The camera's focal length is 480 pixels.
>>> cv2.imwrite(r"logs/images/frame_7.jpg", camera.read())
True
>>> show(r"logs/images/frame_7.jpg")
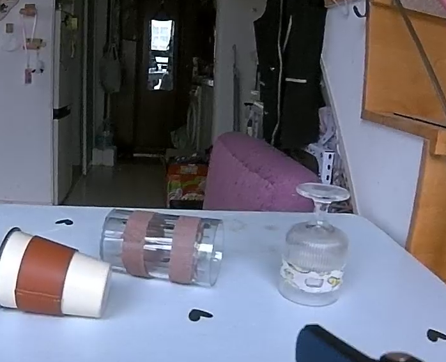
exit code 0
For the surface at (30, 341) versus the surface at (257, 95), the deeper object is the surface at (257, 95).
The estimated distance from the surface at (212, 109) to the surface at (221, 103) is 20 in.
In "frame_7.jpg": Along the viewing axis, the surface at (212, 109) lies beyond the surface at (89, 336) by 120 in.
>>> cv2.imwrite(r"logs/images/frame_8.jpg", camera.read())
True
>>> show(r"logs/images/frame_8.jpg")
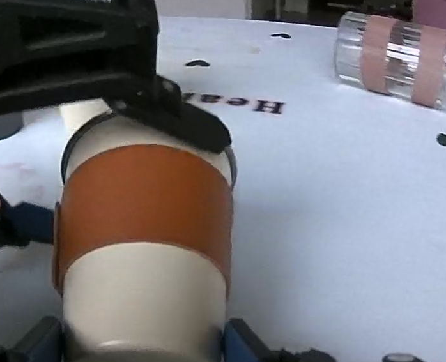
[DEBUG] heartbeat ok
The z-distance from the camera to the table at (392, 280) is 9 in.
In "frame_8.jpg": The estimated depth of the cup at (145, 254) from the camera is 5 in.
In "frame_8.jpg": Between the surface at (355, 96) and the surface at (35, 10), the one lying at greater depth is the surface at (355, 96).
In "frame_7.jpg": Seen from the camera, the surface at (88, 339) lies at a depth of 16 in.
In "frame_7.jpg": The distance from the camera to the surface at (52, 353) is 14 in.
